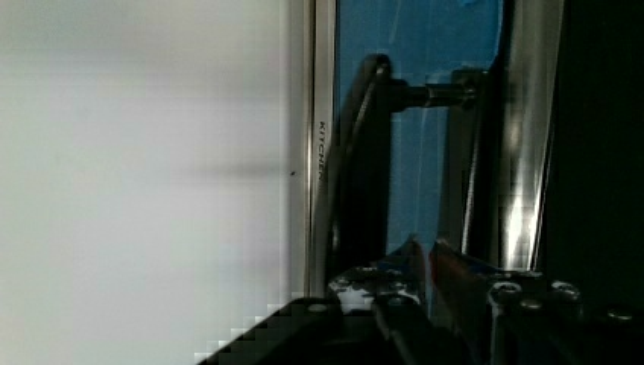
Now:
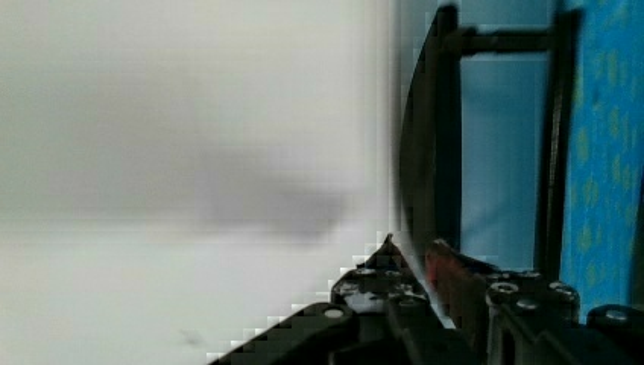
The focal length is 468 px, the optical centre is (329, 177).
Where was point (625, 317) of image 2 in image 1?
on the gripper
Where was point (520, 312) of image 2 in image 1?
on the gripper
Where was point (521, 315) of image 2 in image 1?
on the gripper
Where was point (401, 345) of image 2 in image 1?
on the gripper
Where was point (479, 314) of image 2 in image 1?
on the gripper
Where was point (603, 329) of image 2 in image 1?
on the gripper
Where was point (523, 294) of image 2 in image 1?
on the gripper
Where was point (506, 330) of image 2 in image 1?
on the gripper
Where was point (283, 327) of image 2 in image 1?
on the gripper
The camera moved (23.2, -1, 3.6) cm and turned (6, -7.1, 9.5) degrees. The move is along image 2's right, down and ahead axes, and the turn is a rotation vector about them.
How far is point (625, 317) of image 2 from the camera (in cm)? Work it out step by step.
Match in image 1: it moves with the camera, so can't triangulate
Estimated depth ≈ 10.8 cm
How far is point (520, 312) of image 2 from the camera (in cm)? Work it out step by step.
Match in image 1: it moves with the camera, so can't triangulate
Estimated depth ≈ 11.1 cm
